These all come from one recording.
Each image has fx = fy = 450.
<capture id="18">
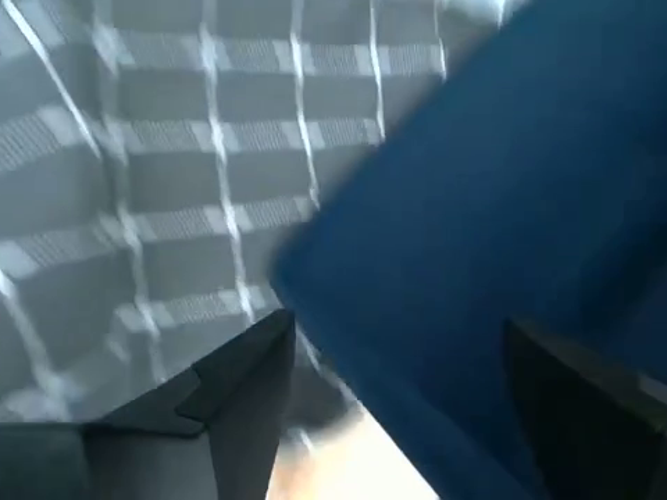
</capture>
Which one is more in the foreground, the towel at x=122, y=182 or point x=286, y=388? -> Point x=286, y=388.
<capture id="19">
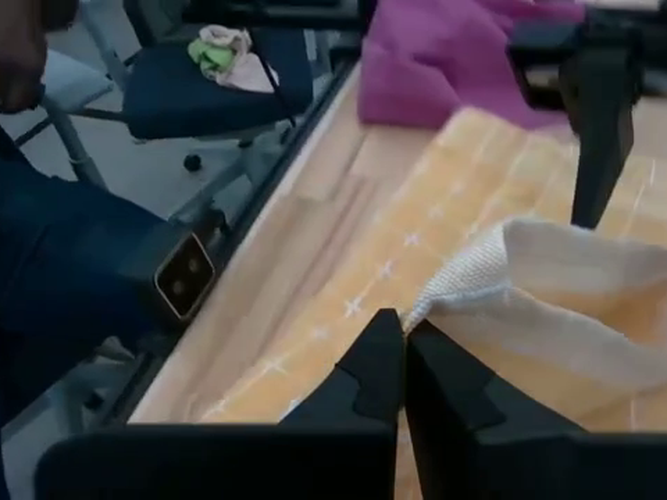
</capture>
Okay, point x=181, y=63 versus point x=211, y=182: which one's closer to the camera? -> Point x=181, y=63.
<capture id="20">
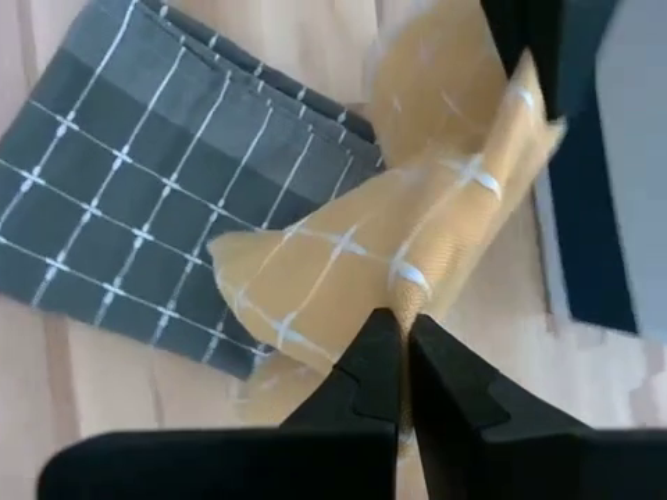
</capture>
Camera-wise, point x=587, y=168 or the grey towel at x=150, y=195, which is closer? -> The grey towel at x=150, y=195.
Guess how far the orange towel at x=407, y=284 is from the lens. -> 10.4 cm.
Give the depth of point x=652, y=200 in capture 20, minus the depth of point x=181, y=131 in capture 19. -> -95.7 cm.
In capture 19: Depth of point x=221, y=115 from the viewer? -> 120.9 cm.
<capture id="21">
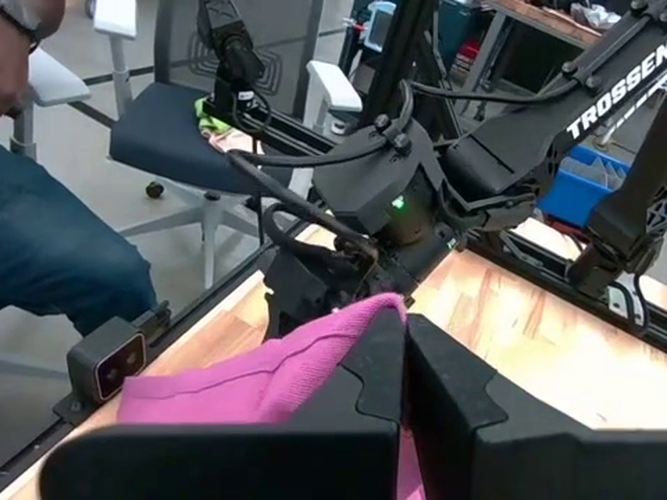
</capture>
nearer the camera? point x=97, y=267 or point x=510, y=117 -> Point x=510, y=117.
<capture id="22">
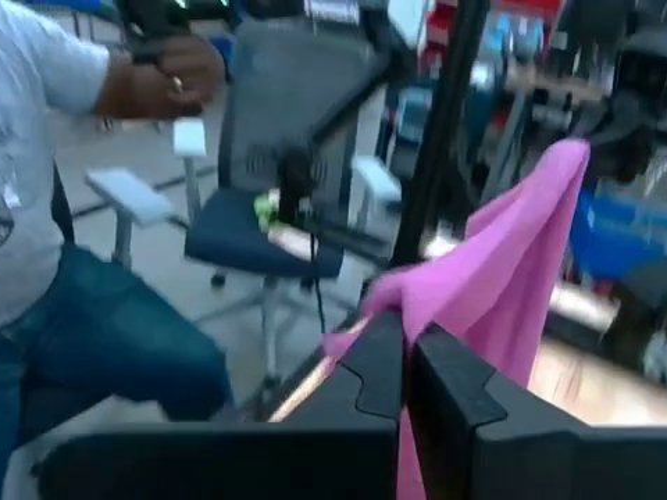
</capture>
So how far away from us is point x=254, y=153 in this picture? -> 167.2 cm.
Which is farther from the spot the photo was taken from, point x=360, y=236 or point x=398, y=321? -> Point x=360, y=236.
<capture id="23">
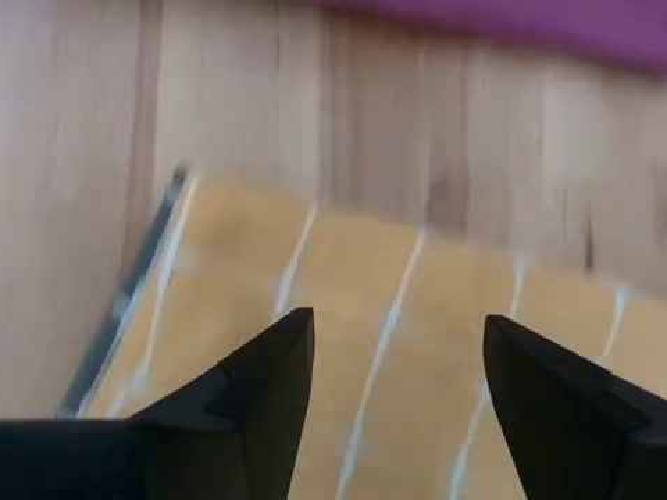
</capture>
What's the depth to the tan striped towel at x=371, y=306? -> 14.7 cm.
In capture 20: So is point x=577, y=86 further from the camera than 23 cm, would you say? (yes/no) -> No.
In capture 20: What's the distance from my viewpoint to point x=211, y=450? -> 3.5 cm.
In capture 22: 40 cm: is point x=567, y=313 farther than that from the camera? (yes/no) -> Yes.
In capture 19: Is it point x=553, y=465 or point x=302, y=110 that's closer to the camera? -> Point x=553, y=465.
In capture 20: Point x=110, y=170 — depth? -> 26.9 cm.
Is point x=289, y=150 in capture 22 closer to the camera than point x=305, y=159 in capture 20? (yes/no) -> No.
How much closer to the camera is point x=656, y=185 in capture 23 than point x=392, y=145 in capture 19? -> 23.5 cm.
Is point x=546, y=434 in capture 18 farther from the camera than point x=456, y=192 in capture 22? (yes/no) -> No.
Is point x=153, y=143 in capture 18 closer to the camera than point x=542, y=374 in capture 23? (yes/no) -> No.
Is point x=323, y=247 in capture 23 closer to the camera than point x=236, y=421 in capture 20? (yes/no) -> Yes.
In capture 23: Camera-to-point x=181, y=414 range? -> 6.0 cm.
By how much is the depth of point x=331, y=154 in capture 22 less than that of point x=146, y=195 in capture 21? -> 25.3 cm.
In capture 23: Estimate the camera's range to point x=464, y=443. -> 15.0 cm.
